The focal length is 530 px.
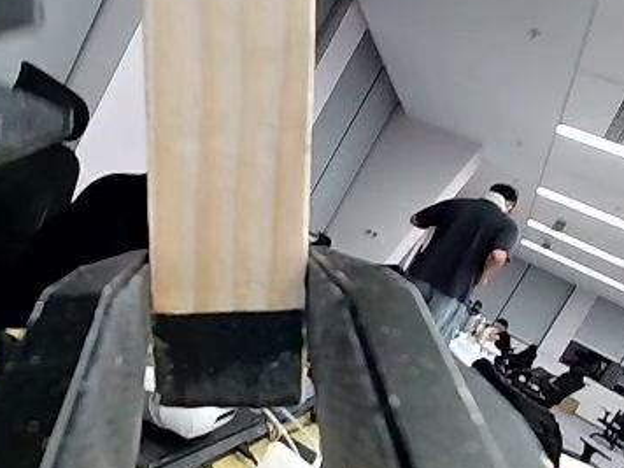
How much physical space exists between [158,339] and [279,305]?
23 mm

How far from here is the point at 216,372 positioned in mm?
98

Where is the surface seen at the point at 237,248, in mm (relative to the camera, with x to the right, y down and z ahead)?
(-13, 3, 95)

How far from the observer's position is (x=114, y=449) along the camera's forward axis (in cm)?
6.8

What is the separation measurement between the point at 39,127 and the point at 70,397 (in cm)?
12.3

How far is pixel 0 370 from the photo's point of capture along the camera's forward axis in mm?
59

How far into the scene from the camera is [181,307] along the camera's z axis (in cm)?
9.5

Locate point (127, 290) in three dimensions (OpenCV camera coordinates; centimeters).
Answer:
(-2.9, 0.9, 8.1)

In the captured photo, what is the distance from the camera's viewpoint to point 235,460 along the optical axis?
0.723 meters

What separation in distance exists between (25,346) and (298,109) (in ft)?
0.188

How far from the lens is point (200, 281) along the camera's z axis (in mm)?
95

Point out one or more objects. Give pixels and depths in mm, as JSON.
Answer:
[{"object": "wooden bar", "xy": [225, 39], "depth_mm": 88}]

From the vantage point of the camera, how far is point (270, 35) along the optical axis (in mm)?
89

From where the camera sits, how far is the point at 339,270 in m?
0.087
